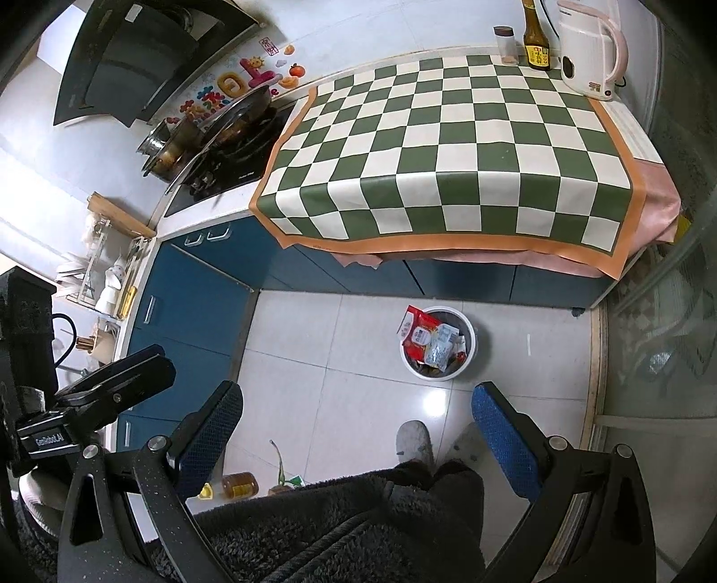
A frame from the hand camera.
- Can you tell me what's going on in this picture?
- It's a view down into a kitchen with blue cabinets, a stove with pans, a counter covered by a green and white checkered cloth, and a person standing near a small trash bin, with black gripper jaws at the photo's edges.
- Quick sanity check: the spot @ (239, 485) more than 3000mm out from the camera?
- No.
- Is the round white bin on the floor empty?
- No, it has red and clear packaging in it.
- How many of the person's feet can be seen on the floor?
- Two feet.
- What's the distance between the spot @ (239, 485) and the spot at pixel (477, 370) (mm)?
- Approx. 1293mm.
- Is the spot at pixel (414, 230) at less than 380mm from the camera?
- No.
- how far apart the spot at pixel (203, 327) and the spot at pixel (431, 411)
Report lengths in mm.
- Approx. 1144mm.
